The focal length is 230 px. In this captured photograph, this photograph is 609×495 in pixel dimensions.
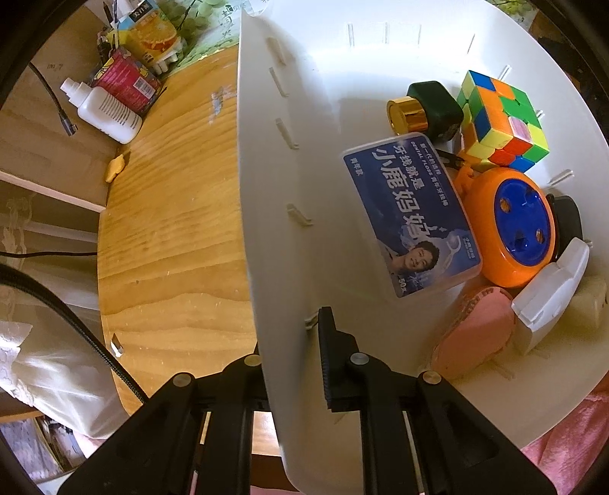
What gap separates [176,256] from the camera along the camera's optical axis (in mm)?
255

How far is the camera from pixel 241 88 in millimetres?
119

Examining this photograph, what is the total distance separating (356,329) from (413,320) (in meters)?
0.053

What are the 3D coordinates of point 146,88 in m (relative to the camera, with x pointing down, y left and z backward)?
(-0.323, 0.307, -0.284)

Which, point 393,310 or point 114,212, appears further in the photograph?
point 114,212

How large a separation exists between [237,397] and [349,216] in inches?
7.30

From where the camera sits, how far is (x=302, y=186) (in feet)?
0.748

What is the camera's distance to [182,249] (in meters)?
0.254

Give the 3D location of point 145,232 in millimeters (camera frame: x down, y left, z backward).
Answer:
(-32, 225, -272)

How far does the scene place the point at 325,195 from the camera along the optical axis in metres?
0.223

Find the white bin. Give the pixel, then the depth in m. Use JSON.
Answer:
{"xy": [267, 213], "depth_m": 0.134}

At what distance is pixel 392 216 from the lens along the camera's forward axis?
0.159 m

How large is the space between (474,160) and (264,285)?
0.227 metres

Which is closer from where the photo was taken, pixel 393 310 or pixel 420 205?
pixel 420 205

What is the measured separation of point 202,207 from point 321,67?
24.9 cm

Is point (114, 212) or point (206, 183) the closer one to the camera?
point (206, 183)

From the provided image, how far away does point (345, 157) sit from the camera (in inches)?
6.68

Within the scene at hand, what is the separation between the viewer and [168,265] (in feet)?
0.841
